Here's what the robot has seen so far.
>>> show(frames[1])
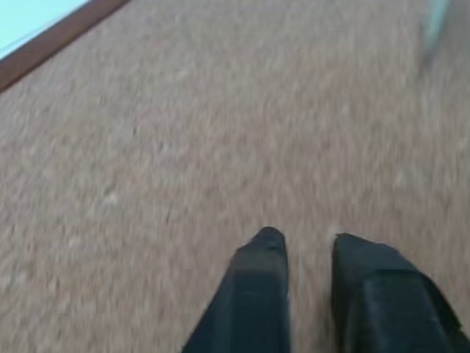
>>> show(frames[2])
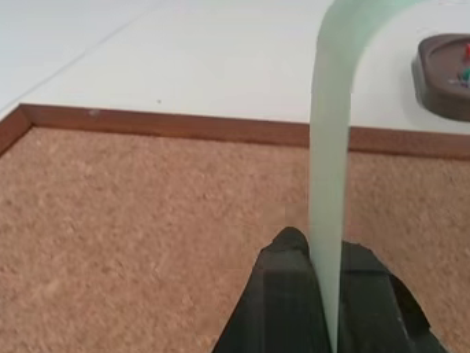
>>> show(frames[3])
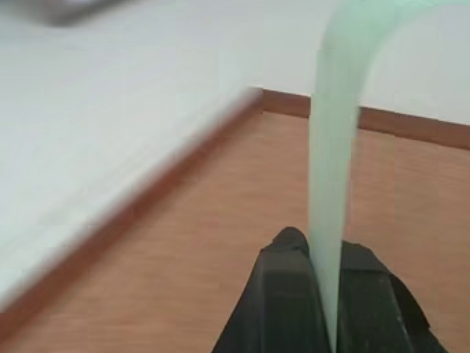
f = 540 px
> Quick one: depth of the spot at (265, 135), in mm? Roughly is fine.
300 mm
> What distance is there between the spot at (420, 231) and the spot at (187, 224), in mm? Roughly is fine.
100 mm
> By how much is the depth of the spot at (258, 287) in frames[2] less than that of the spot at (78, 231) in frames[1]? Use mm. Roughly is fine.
70 mm
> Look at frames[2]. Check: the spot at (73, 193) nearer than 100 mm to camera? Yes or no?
No
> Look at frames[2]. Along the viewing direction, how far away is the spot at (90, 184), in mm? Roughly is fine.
221 mm
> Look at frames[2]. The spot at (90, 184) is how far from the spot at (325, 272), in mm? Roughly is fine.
163 mm
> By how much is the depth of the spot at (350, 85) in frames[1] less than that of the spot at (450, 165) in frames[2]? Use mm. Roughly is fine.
37 mm
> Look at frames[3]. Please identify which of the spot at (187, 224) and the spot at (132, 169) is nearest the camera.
The spot at (187, 224)
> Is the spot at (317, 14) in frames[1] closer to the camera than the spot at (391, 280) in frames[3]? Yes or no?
No
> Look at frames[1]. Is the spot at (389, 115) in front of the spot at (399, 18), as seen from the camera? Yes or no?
Yes
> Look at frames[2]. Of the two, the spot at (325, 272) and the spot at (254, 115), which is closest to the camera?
The spot at (325, 272)
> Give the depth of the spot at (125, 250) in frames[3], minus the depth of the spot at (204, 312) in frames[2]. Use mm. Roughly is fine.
72 mm
